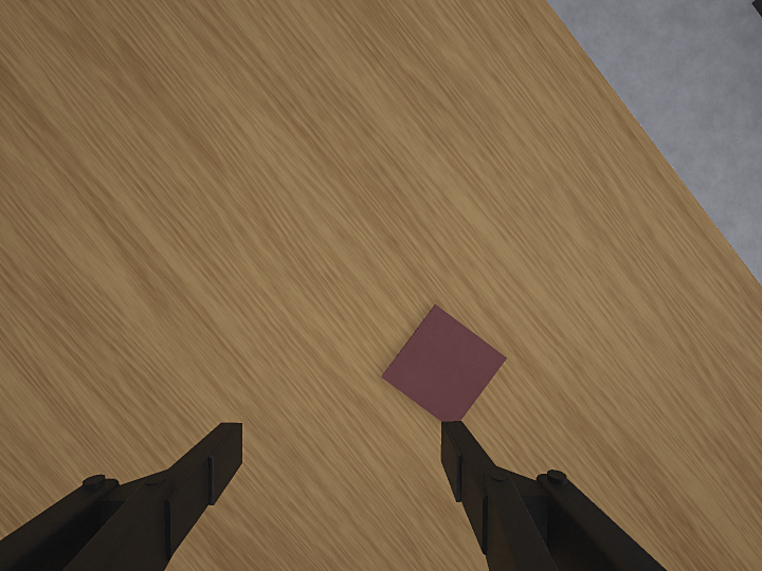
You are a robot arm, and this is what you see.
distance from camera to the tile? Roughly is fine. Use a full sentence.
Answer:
Relative to the camera, the tile sits at a depth of 220 mm.
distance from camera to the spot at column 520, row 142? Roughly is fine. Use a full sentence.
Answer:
Relative to the camera, the spot at column 520, row 142 sits at a depth of 223 mm.
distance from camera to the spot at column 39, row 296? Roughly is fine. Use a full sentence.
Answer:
Relative to the camera, the spot at column 39, row 296 sits at a depth of 212 mm.
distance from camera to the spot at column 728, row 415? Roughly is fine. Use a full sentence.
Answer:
Relative to the camera, the spot at column 728, row 415 sits at a depth of 231 mm.
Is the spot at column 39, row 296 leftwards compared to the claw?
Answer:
yes
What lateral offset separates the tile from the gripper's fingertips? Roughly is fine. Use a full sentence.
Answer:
Relative to the jaws, the side-to-side position of the tile is 55 mm to the right.
